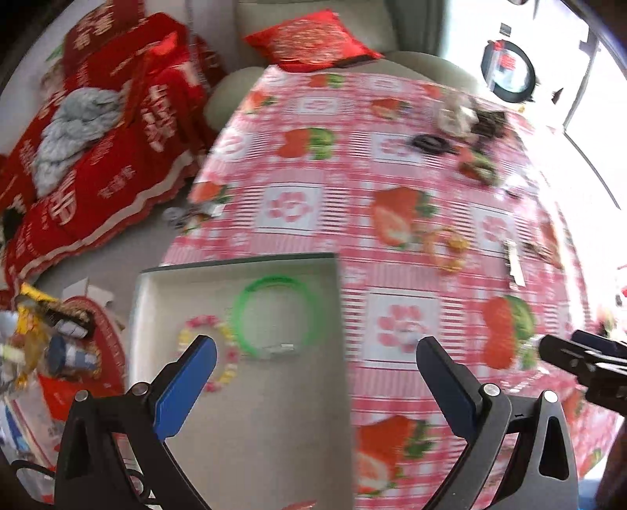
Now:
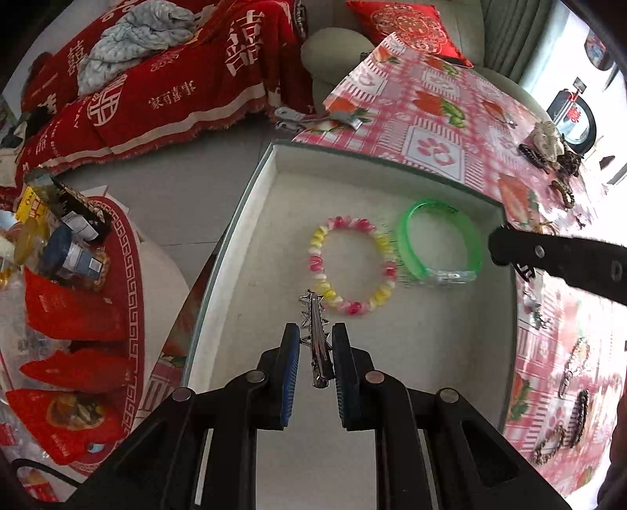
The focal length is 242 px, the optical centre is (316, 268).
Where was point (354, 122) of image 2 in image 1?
[213, 210]
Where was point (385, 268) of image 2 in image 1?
[228, 352]
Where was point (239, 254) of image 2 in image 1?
[144, 358]
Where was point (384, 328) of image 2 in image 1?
[236, 397]
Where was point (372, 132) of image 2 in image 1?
[230, 213]
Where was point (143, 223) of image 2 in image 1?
[127, 303]
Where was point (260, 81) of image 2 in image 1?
[184, 148]
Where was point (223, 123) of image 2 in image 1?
[168, 195]
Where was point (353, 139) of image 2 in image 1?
[213, 229]
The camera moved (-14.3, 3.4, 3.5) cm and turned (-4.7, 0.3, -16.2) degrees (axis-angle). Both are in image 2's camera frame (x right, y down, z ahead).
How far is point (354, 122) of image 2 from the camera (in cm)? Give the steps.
Match in image 1: (213, 210)
Lens distortion: too large to triangulate
Depth ~ 23.4 cm
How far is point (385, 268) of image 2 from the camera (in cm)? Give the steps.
Match in image 1: (228, 352)
Lens distortion: too large to triangulate
Depth ~ 16.8 cm
